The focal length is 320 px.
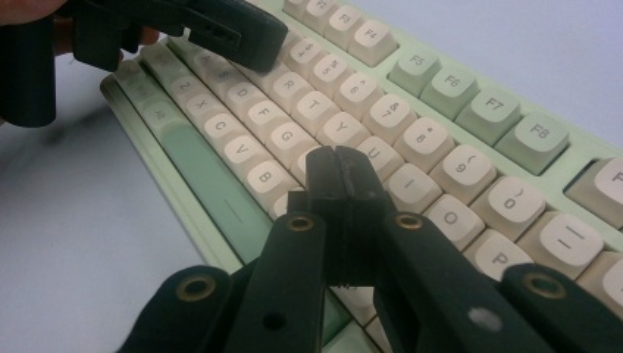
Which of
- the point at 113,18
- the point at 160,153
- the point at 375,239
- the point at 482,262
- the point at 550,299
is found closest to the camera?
the point at 550,299

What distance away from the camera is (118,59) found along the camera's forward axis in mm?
145

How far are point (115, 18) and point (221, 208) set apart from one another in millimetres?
89

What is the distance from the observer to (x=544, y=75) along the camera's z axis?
175 millimetres

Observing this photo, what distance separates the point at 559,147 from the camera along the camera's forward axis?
11.3 centimetres

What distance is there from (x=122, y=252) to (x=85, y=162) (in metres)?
0.069

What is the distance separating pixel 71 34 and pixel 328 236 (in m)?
0.180

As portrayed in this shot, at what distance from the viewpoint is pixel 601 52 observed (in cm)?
17.8

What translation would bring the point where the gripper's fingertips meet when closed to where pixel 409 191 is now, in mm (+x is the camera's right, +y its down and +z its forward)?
(27, -1, 5)

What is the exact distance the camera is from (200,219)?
5.23 inches

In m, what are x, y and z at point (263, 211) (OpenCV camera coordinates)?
(-0.019, 0.014, 0.127)

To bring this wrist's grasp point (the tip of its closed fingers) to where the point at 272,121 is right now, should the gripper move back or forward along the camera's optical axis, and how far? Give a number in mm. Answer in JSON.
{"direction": "forward", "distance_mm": 32}

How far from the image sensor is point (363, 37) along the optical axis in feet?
0.506

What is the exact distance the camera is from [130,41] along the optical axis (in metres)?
0.160

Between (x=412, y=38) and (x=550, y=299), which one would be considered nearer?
(x=550, y=299)

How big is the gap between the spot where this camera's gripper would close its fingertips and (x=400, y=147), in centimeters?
3.6

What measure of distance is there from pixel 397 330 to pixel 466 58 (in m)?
0.177

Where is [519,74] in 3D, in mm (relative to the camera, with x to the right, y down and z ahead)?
(117, -57, 178)

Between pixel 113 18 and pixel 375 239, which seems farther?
pixel 113 18

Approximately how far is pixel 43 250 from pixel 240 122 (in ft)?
0.397

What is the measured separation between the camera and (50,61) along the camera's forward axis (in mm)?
161

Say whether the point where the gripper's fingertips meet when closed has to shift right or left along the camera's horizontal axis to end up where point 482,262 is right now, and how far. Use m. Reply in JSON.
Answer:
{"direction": "right", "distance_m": 0.046}

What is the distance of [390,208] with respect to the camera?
0.265ft

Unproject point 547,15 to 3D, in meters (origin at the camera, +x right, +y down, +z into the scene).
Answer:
(0.148, -0.101, 0.198)

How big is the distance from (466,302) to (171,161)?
0.138 meters

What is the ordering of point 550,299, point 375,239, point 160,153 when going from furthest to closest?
point 160,153 > point 375,239 > point 550,299

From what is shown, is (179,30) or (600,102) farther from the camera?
(600,102)
